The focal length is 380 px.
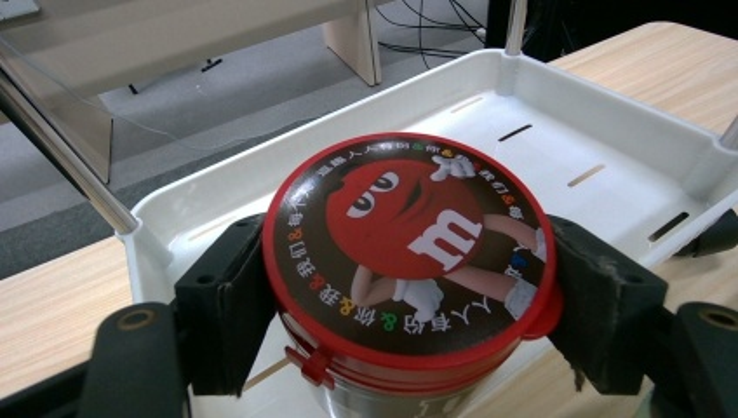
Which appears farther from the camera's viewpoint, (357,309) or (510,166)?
(510,166)

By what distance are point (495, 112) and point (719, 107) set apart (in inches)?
9.28

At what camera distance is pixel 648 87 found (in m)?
0.400

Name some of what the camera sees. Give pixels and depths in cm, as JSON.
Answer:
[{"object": "round tin", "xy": [409, 262], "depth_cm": 7.9}]

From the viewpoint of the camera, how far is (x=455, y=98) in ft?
1.076

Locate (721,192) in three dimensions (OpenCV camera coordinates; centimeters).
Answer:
(20.2, -0.9, 21.3)

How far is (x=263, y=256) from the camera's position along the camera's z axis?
0.080m

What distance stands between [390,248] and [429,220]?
0.012 metres

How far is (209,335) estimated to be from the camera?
6.8 cm

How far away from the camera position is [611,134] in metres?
0.261

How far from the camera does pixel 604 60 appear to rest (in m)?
0.450

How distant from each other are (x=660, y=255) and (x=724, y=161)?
8.6cm

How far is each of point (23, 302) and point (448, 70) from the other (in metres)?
0.370

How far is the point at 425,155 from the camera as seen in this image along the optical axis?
9.8 cm

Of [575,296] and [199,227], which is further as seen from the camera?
[199,227]

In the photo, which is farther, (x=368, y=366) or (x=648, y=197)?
(x=648, y=197)

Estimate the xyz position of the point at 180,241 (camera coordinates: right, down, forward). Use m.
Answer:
(-0.128, 0.023, 0.258)

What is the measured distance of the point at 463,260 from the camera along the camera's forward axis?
79 mm
